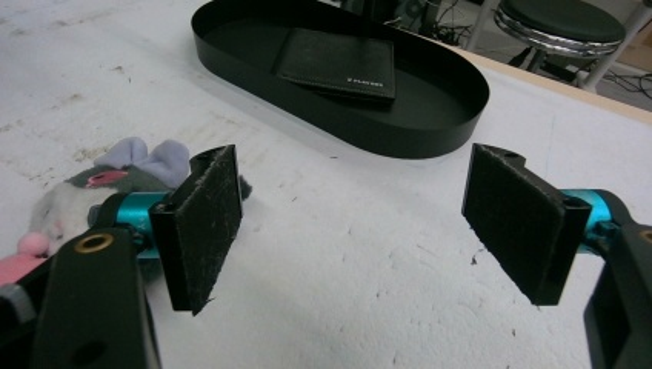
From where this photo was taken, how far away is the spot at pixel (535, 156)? About 27.6 centimeters.
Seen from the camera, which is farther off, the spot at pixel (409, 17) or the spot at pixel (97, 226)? The spot at pixel (409, 17).
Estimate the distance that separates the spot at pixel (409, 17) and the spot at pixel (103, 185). About 167.1 centimeters.
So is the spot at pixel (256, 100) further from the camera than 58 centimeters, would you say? No.
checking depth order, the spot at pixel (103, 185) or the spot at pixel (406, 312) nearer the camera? The spot at pixel (103, 185).
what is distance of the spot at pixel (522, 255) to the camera About 8.5 centimeters.
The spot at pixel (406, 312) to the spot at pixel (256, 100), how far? About 21.0 centimeters.
